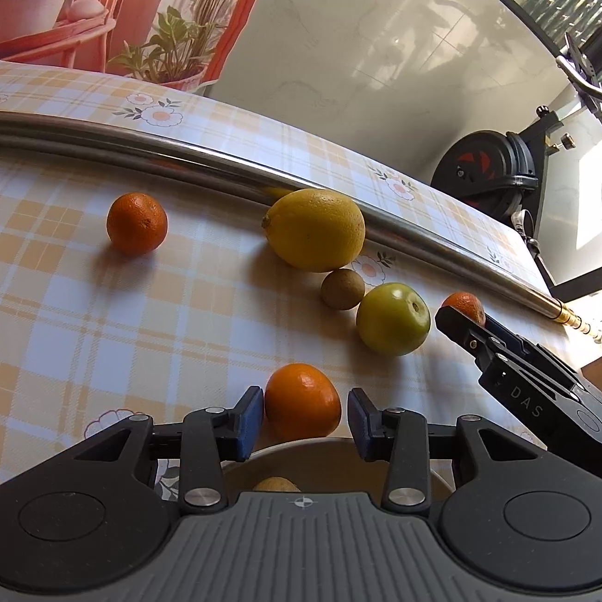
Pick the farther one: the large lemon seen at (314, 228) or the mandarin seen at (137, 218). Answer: The large lemon, I'd say.
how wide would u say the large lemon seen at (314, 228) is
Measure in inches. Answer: I'd put it at 2.4 in.
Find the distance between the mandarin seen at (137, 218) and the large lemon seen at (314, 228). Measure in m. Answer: roughly 0.100 m
